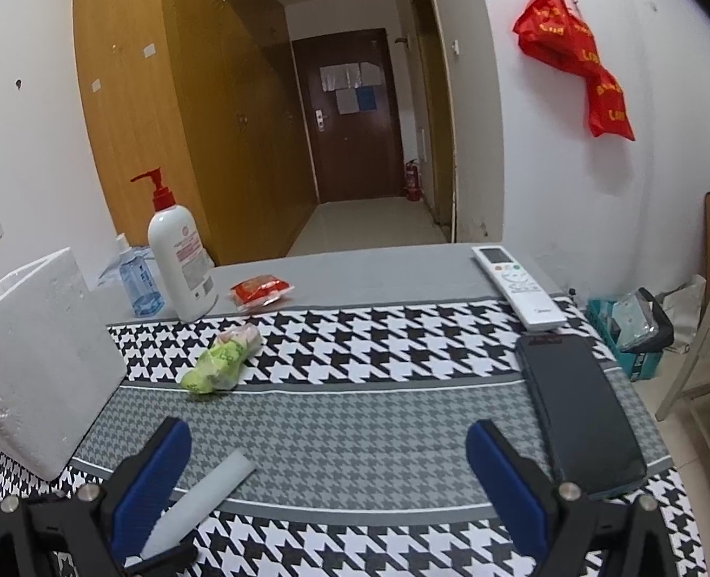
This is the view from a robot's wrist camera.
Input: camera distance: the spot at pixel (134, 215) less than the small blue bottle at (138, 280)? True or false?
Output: false
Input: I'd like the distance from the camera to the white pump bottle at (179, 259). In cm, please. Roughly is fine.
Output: Maybe 35 centimetres.
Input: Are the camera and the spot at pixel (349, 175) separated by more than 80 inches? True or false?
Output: true
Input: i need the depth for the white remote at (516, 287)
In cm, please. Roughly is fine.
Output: Roughly 34 centimetres from the viewpoint.
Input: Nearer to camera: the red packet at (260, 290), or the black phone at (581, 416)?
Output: The black phone, by the look of it.
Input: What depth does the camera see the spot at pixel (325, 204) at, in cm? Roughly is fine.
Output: Maybe 379 centimetres.
